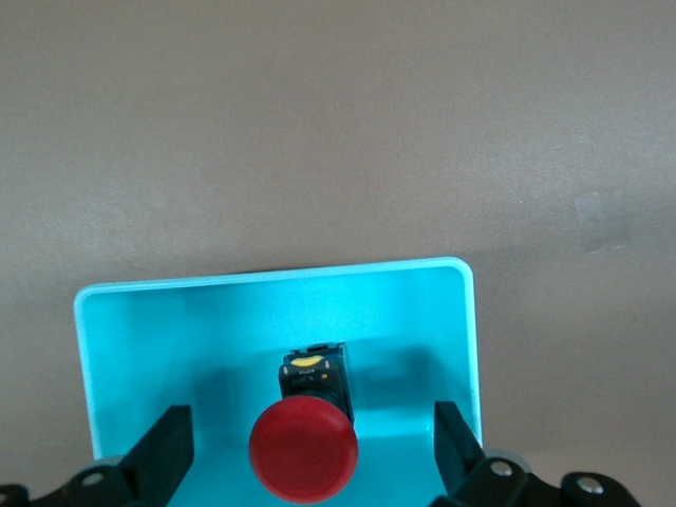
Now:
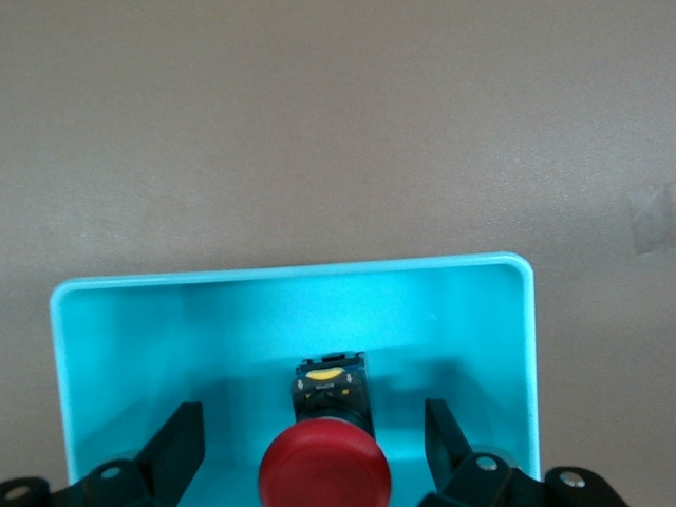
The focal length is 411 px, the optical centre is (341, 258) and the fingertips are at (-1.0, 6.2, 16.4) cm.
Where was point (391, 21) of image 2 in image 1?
[364, 49]
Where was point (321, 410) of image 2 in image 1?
[302, 390]
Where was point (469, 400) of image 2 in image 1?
[436, 384]
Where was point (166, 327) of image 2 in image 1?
[170, 324]
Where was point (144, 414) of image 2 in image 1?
[152, 398]
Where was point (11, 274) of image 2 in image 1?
[31, 279]
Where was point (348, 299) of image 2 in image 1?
[329, 297]
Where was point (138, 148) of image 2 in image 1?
[141, 165]
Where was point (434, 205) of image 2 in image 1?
[404, 212]
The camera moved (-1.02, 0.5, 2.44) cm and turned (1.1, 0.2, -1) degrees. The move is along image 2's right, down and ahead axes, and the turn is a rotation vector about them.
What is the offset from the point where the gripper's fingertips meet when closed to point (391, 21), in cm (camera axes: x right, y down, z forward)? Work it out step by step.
Same point in image 1: (364, 49)
Lens distortion: small
With the camera's turn undone = (364, 49) rotated by (-1.1, -0.2, 1) degrees = (366, 59)
Shift in y = 59 − 21 = 38 px
Pixels from centre = 59 − 258 = -199 px
Depth = (focal length × move down − pixels from centre × move ahead) ÷ shift = (411 × 0.5 − (-199) × 2.44) ÷ 38 = (205.5 − (-485.56)) ÷ 38 = 691.06 ÷ 38 = 18.2 cm
Right of the camera = (x − centre x) × depth ÷ focal length = (391 − 341) × 18.2 ÷ 411 = 2.2 cm
Down from the camera = (y − centre y) × depth ÷ focal length = (21 − 258) × 18.2 ÷ 411 = -10.5 cm
From the fingertips = (right, down, depth) − fingertips = (2.2, -10.5, 18.2) − (-1.0, 6.2, 16.4) = (3.2, -16.7, 1.8) cm
Between the fingers? no
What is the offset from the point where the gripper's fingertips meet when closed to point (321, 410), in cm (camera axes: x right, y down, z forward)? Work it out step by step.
Same point in image 1: (302, 390)
Lens distortion: small
With the camera's turn undone = (302, 390) rotated by (-1.1, -0.2, 1) degrees = (298, 398)
Shift in x = 298 − 321 = -23 px
Pixels from centre = 298 − 341 = -43 px
Depth = (focal length × move right − pixels from centre × move ahead) ÷ shift = (411 × (-1.02) − (-43) × 2.44) ÷ (-23) = (-419.22 − (-104.92)) ÷ (-23) = -314.3 ÷ (-23) = 13.7 cm
Right of the camera = (x − centre x) × depth ÷ focal length = (321 − 341) × 13.7 ÷ 411 = -0.7 cm
Down from the camera = (y − centre y) × depth ÷ focal length = (410 − 258) × 13.7 ÷ 411 = 5.1 cm
From the fingertips = (right, down, depth) − fingertips = (-0.7, 5.1, 13.7) − (-1.0, 6.2, 16.4) = (0.3, -1.1, -2.7) cm
Between the fingers? maybe
